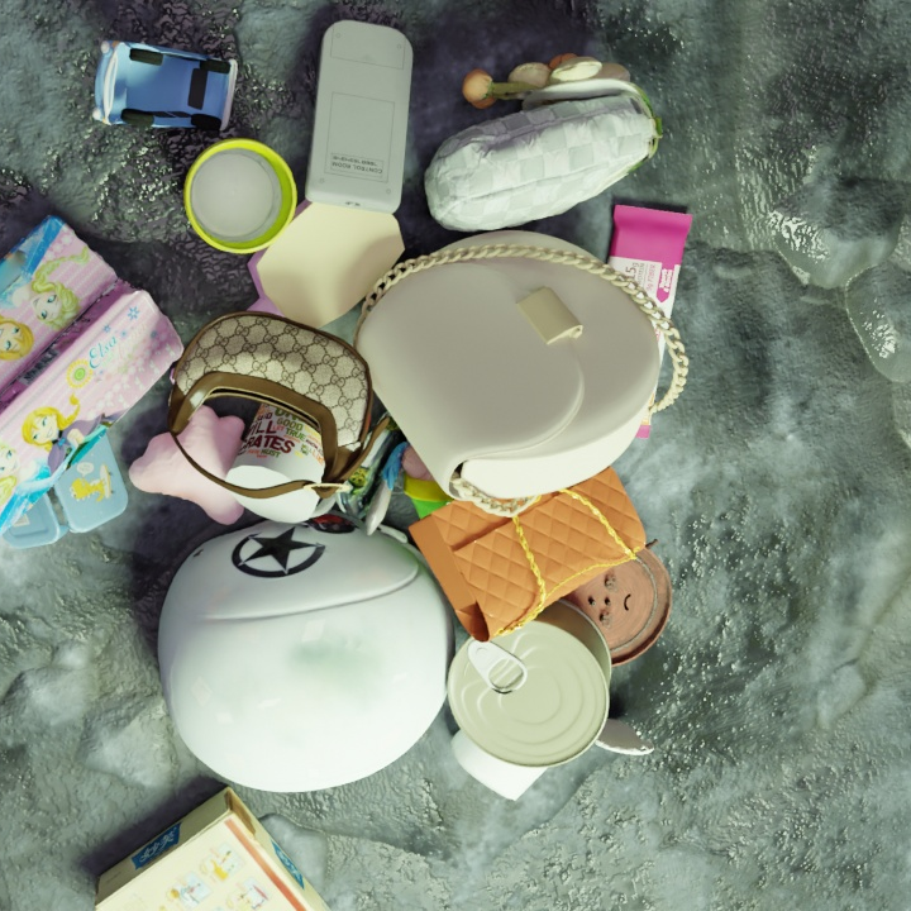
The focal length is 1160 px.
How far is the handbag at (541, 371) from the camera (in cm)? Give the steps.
Opposite edges: (408, 441), (643, 291)
Actual size ≈ 22.0 cm
Size in the image = sqrt((643 - 408)^2 + (441 - 291)^2) = 279 px
Distance from the camera = focal length * actual size / size in the image = 1160 * 22.0 / 279 = 91.5 cm
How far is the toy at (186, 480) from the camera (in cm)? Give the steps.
Opposite edges: (212, 408), (212, 519)
Actual size ≈ 9.3 cm
Size in the image = 519 - 408 = 111 px
Distance from the camera = focal length * actual size / size in the image = 1160 * 9.3 / 111 = 97.2 cm
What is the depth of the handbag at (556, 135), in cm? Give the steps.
Opposite edges: (426, 168), (661, 135)
Actual size ≈ 18.7 cm
Size in the image = sqrt((661 - 426)^2 + (168 - 135)^2) = 237 px
Distance from the camera = focal length * actual size / size in the image = 1160 * 18.7 / 237 = 91.5 cm
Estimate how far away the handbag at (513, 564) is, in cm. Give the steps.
Opposite edges: (442, 589), (624, 488)
Actual size ≈ 16.6 cm
Size in the image = sqrt((624 - 442)^2 + (589 - 488)^2) = 208 px
Distance from the camera = focal length * actual size / size in the image = 1160 * 16.6 / 208 = 92.6 cm
